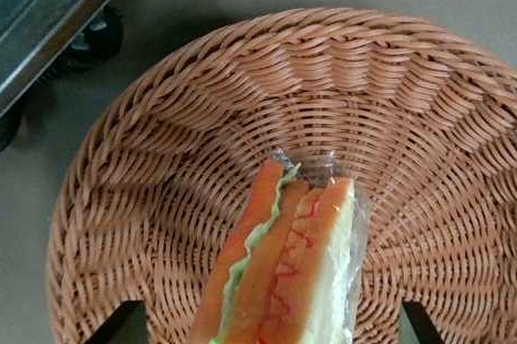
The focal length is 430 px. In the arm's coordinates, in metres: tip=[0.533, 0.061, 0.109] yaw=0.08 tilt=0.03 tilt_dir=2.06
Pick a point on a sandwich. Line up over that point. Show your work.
Sandwich: pixel (281, 289)
Going straight down, the gripper lands at: (276, 310)
Offset right in the image ≈ 0.003 m
Offset up in the image ≈ 0.008 m
Image right, in the arm's axes = (cos(yaw), sin(yaw)) = (cos(0.08), sin(0.08)) = (0.997, 0.080)
Image up, in the arm's axes = (-sin(yaw), cos(yaw)) = (-0.080, 0.997)
Move = offset right × image right + offset up × image up = 0.003 × (0.997, 0.080) + 0.008 × (-0.080, 0.997) = (0.002, 0.008) m
Target = tip + move = (0.533, 0.061) + (0.002, 0.008) = (0.535, 0.069) m
Distance to move = √(0.002² + 0.008²) = 0.008 m
Lined up before moving (within 0.02 m)? 0.008 < 0.02, so yes
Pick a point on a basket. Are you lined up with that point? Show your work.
Basket: pixel (483, 189)
Going straight down, the gripper lands at: (276, 310)
Offset right in the image ≈ 0.115 m
Offset up in the image ≈ 0.029 m
Image right, in the arm's axes = (cos(yaw), sin(yaw)) = (cos(0.08), sin(0.08)) = (0.997, 0.080)
Image up, in the arm's axes = (-sin(yaw), cos(yaw)) = (-0.080, 0.997)
Move = offset right × image right + offset up × image up = 0.115 × (0.997, 0.080) + 0.029 × (-0.080, 0.997) = (0.112, 0.038) m
Target = tip + move = (0.533, 0.061) + (0.112, 0.038) = (0.645, 0.099) m
Distance to move = √(0.112² + 0.038²) = 0.118 m
Lined up (within 0.02 m)? 0.118 ≥ 0.02, so no
